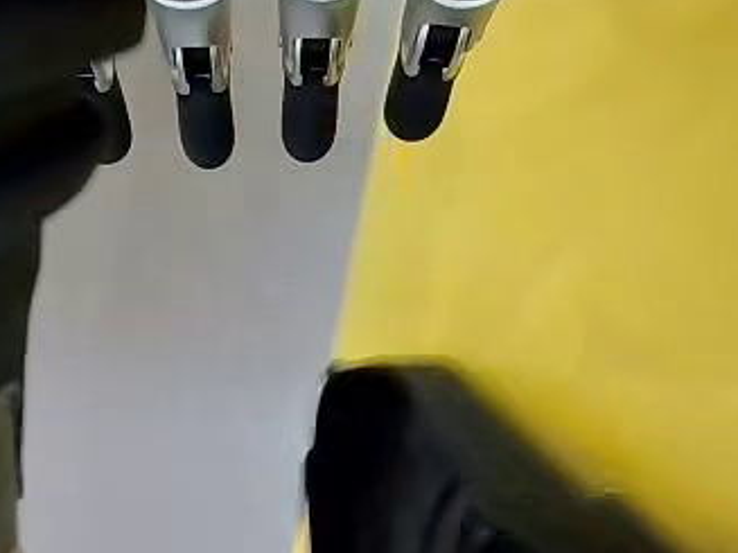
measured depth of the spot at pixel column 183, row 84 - 6.7in.
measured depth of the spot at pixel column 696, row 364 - 9.1in.
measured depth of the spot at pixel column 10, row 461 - 2.9in.
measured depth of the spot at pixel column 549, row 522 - 8.9in.
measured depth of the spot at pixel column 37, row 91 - 2.1in.
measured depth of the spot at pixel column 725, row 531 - 8.5in.
